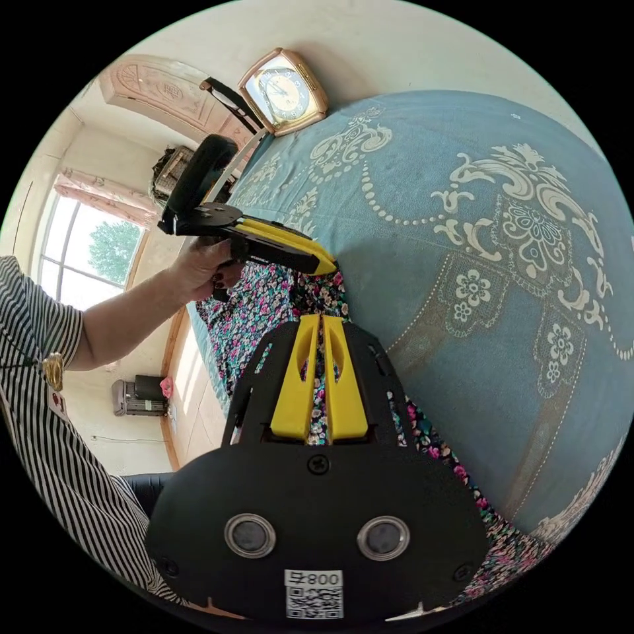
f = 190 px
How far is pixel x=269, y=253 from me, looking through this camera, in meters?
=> Roughly 0.158 m
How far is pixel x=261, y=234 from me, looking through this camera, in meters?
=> Roughly 0.160 m
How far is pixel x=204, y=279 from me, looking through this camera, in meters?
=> Roughly 0.173 m
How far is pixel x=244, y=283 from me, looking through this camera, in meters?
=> Roughly 0.342 m
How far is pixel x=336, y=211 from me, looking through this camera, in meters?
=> Roughly 0.267 m
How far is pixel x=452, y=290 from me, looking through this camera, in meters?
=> Roughly 0.152 m
